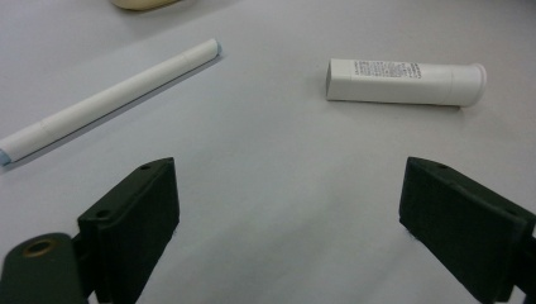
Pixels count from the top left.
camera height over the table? 12.9 centimeters
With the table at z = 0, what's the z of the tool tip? 3.2 centimeters
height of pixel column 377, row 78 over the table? 2.1 centimeters
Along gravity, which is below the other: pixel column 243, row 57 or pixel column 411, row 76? pixel column 243, row 57
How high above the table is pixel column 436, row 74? 2.4 centimeters
